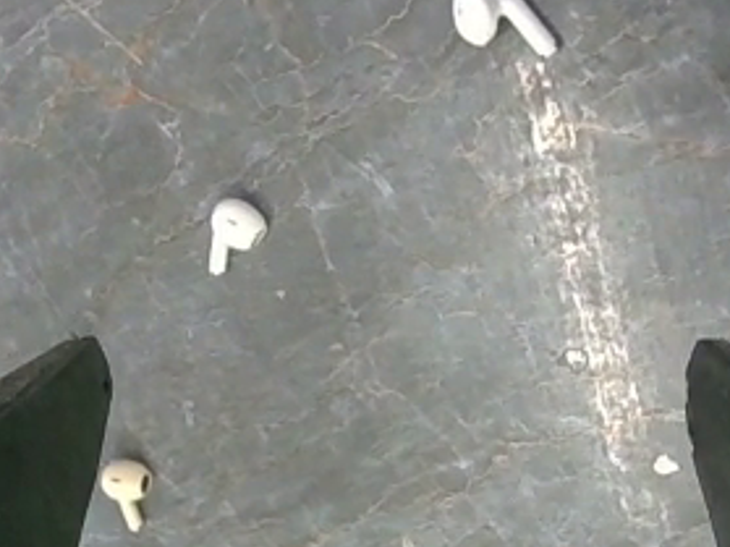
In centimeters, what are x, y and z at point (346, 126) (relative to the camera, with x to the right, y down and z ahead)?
(-0.6, -4.6, 32.1)

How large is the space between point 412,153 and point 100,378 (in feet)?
0.58

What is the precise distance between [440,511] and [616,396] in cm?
7.7

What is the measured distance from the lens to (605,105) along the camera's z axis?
0.924 feet

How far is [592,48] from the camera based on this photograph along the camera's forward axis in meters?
0.28

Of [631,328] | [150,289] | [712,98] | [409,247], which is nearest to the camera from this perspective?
[712,98]

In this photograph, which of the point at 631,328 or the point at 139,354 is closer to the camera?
the point at 631,328

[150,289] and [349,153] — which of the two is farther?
[150,289]

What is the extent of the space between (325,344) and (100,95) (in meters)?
0.12

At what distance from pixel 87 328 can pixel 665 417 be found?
218 mm

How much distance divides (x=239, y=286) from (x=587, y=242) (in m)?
0.12

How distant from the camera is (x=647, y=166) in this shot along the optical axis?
28.1cm

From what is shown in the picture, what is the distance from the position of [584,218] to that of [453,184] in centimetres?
4.1

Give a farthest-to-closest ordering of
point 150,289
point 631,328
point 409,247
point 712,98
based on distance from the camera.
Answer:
point 150,289 → point 409,247 → point 631,328 → point 712,98

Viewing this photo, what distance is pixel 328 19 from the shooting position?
1.027ft

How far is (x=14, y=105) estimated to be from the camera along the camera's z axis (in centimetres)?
38.2

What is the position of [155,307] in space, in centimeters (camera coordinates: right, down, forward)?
(-7.6, 1.2, 37.9)

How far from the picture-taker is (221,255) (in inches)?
13.88

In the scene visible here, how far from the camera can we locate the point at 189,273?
366 mm

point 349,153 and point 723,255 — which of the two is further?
point 349,153

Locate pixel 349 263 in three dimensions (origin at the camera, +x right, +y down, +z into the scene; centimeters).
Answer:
(-0.5, -0.4, 33.5)

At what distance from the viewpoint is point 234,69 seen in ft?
1.09

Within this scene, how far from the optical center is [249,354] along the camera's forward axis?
36.5cm
